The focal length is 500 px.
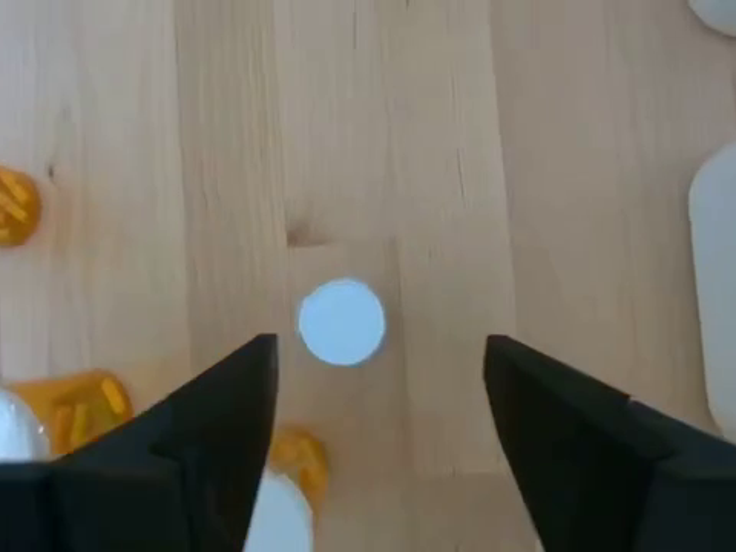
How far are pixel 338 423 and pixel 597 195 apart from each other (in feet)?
0.466

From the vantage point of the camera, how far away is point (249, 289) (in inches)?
8.37

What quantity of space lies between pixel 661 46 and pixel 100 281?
260mm

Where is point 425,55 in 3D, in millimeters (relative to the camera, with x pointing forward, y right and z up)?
(214, 24, 95)

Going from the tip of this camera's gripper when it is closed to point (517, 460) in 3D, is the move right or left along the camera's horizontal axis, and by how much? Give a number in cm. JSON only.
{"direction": "right", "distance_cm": 2.4}

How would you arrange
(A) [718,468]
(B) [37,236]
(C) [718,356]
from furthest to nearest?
(B) [37,236] > (C) [718,356] > (A) [718,468]

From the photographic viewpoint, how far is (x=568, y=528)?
0.079m

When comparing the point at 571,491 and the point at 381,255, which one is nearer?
the point at 571,491

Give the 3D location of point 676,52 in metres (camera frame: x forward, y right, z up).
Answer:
(0.208, 0.126, 0.091)

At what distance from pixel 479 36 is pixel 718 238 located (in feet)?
0.408

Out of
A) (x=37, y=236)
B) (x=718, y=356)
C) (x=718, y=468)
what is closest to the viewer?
(x=718, y=468)

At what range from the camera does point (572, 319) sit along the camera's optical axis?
0.205 m

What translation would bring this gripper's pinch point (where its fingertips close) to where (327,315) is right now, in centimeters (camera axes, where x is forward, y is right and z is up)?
(4.1, -1.7, 0.6)

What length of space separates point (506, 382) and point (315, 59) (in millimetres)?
173

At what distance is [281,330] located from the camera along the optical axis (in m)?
0.211

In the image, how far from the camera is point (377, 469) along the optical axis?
206 mm

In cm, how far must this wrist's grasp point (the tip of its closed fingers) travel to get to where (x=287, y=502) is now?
6.5

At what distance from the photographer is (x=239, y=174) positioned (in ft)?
0.707

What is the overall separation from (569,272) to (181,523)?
0.603 ft

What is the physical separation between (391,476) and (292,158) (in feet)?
0.460

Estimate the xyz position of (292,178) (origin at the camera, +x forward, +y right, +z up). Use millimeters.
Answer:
(214, -33, 42)

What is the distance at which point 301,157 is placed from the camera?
215 mm

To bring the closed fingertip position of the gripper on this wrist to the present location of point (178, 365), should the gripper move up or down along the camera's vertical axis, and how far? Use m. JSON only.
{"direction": "down", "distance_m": 0.021}

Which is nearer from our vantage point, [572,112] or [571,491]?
[571,491]

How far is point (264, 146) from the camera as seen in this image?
216 mm

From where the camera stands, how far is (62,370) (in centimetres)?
21.5
